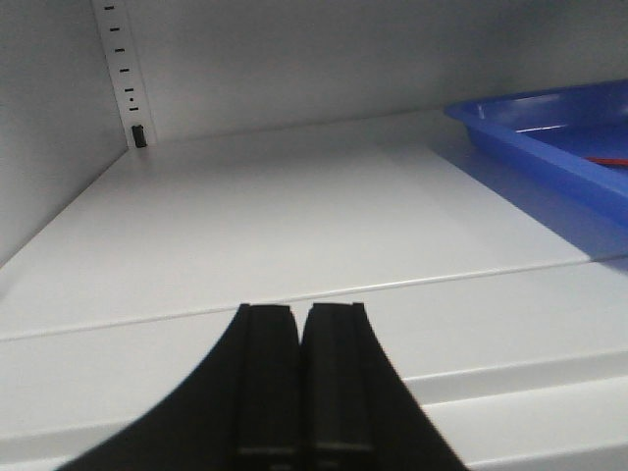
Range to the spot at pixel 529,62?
53.1cm
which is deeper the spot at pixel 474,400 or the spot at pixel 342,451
The spot at pixel 474,400
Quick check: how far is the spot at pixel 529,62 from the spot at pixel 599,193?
36.1cm
